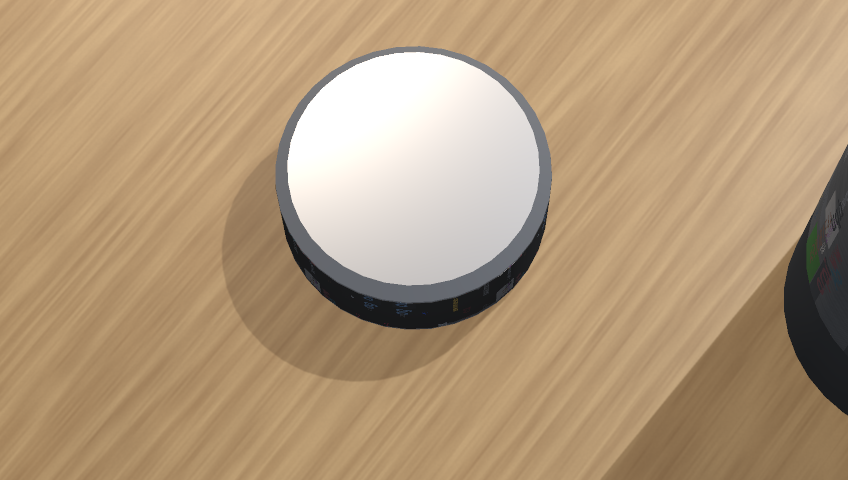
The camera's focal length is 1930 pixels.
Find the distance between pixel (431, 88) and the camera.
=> 59.6 centimetres.
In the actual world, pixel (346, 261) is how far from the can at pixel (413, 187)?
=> 3.1 centimetres.
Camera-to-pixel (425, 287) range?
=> 57.5 centimetres.
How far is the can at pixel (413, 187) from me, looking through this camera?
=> 58.5 centimetres.
